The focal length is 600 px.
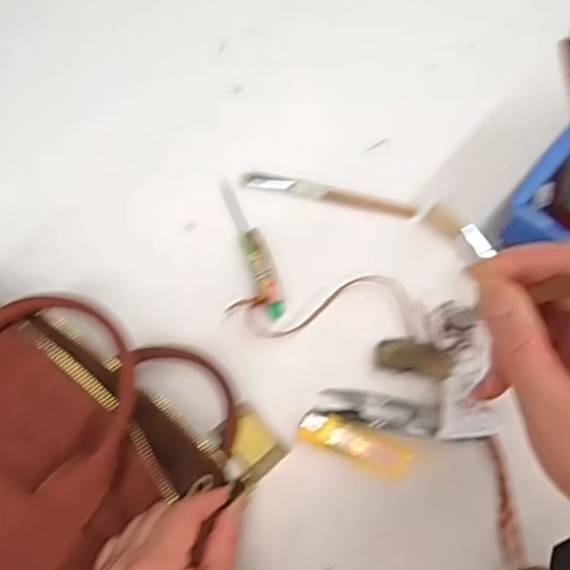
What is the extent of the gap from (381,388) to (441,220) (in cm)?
13.2

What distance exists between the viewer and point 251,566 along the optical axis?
38.8cm

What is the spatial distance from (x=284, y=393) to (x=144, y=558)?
0.465 feet

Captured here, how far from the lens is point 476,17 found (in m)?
0.492

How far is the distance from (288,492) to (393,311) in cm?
14.5

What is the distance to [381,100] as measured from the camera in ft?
1.576

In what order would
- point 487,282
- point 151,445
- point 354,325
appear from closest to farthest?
point 487,282
point 151,445
point 354,325

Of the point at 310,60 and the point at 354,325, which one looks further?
the point at 310,60

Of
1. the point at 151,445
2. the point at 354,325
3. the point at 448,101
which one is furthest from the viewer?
the point at 448,101

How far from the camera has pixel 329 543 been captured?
0.389 metres

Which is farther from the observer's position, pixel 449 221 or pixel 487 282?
pixel 449 221

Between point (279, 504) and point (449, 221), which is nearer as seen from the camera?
point (279, 504)

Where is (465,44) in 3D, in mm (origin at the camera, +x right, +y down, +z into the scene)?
(144, -190, 488)

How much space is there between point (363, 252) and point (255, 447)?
159mm

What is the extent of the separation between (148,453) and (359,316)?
0.172m

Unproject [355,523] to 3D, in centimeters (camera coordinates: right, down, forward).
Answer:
(4.7, 16.0, 39.0)

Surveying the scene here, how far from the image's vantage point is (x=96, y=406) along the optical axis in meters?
0.382

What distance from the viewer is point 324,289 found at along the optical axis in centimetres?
43.1

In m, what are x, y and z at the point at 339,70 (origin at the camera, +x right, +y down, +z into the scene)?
(0.044, -0.168, 0.486)

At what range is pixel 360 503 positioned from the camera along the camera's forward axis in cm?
39.2

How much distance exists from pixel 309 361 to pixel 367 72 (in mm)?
236

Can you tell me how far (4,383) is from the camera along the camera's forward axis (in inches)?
14.53

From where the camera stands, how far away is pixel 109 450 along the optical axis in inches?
14.12
